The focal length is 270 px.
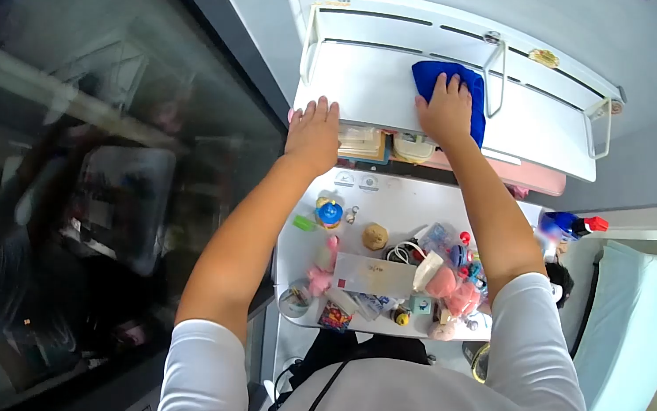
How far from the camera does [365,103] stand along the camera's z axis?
1.739 feet

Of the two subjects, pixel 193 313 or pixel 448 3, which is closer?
pixel 193 313

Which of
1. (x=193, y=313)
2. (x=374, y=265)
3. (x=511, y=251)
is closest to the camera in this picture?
(x=193, y=313)

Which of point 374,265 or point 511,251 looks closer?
point 511,251

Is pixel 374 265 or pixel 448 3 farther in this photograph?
pixel 374 265

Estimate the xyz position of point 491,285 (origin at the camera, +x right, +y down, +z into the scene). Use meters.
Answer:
(0.229, 0.111, 0.319)

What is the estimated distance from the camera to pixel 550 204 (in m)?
0.717

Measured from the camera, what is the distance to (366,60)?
53.1 cm

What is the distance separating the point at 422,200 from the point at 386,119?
28.4 cm

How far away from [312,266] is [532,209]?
0.690 metres

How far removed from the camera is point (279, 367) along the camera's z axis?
1341 millimetres

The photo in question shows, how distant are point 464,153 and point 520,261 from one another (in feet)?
0.593

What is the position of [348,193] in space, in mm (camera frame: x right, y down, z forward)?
(54, -32, 733)

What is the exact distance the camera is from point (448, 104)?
0.440 metres

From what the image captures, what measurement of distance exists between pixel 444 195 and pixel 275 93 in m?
0.671

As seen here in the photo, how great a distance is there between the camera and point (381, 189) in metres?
0.729

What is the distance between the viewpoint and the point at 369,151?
649 mm

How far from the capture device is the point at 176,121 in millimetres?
959

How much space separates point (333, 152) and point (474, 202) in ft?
0.799

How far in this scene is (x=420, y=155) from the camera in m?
0.660

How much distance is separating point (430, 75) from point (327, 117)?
9.31 inches

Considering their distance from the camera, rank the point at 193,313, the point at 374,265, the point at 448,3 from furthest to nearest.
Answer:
the point at 374,265 → the point at 448,3 → the point at 193,313

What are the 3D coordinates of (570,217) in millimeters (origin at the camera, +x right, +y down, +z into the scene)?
(682, 28, 538)
